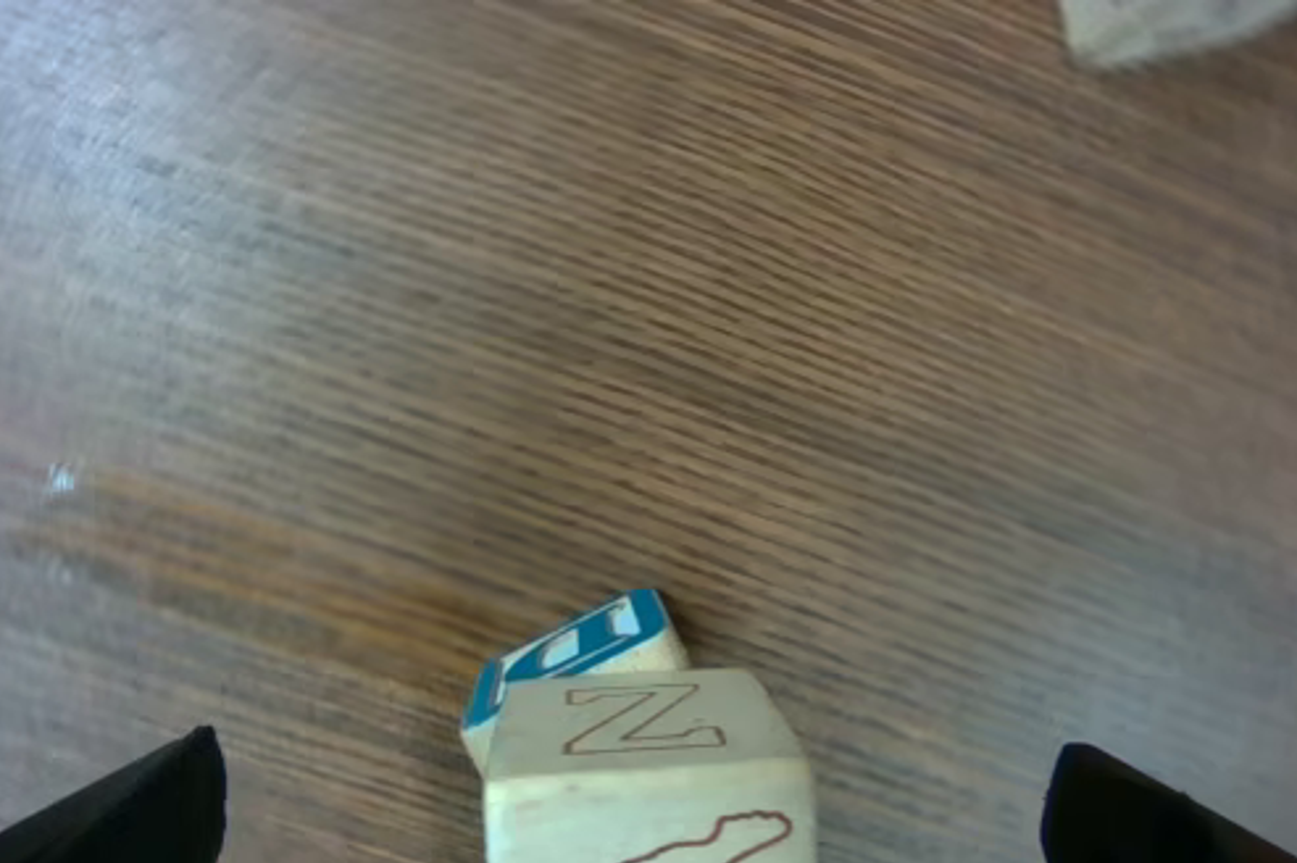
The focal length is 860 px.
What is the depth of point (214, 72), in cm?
12.7
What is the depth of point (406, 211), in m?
0.130
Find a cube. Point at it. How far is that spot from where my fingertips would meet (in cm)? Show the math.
Where the fingertips would meet: at (632, 784), depth ≈ 9.5 cm
Cube: at (651, 811), depth ≈ 8.1 cm
Forward = object depth - fingertip depth = 8.1 - 9.5 = -1.4 cm
Right of the fingertips ≈ 0.2 cm
Down from the fingertips ≈ -0.2 cm
Straight-line distance = √(forward² + right² + down²) = √((-1.4)² + 0.2² + (-0.2)²) = 1.4 cm
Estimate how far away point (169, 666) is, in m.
0.132
